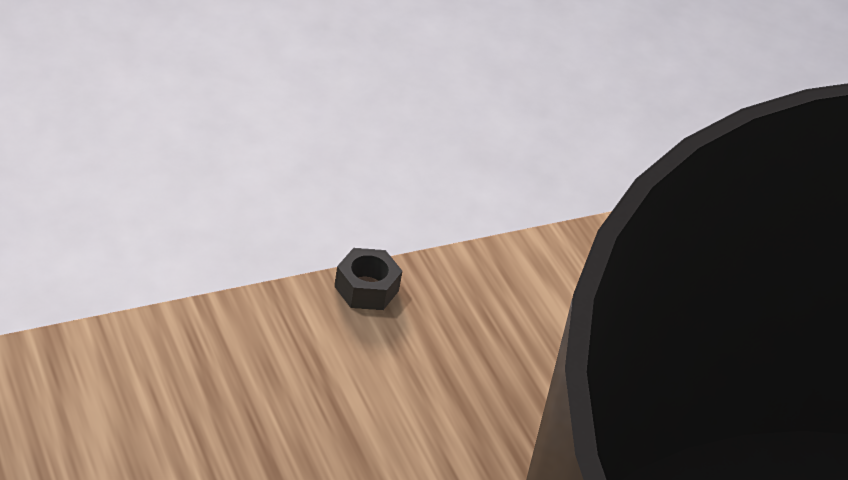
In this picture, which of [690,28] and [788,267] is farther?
[690,28]

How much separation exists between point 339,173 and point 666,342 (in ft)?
3.457

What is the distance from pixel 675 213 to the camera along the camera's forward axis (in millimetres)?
254

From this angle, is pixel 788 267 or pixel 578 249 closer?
pixel 788 267

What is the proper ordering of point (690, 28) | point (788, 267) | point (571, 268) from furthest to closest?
point (690, 28), point (571, 268), point (788, 267)

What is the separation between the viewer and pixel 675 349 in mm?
290

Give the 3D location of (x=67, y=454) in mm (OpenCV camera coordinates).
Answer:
(-71, 42, 302)

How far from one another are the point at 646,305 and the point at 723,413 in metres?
0.059

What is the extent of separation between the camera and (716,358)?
11.87 inches

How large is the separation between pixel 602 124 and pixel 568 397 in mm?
1247

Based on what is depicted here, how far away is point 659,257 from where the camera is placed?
25.9cm

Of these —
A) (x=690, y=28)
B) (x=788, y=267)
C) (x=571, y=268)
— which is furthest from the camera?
(x=690, y=28)

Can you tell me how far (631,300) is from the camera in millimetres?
259

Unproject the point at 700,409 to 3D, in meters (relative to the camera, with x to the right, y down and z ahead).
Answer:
(0.057, 0.035, 0.312)

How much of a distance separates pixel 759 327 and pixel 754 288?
0.013 metres

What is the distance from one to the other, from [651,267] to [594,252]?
0.037 metres

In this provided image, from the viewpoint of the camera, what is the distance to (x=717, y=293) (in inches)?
11.22

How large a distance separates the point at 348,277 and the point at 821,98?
120 mm

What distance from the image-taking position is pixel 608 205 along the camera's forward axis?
1.348 m

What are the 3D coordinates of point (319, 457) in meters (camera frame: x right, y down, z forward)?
(-0.021, 0.044, 0.310)

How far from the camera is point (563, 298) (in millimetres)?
354

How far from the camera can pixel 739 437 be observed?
12.77 inches

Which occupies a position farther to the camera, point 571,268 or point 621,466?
point 571,268
